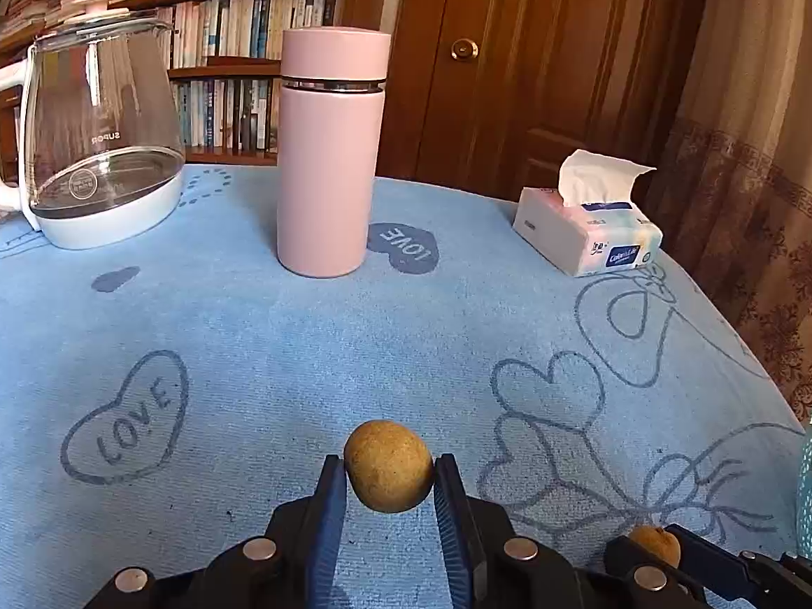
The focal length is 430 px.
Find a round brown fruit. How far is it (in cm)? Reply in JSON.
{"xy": [387, 466], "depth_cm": 11.3}
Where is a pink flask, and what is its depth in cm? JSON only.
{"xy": [330, 152], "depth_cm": 22.8}
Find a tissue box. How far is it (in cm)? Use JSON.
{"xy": [590, 235], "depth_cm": 31.2}
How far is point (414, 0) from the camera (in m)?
0.874
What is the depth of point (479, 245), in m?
0.346
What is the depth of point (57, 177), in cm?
23.8
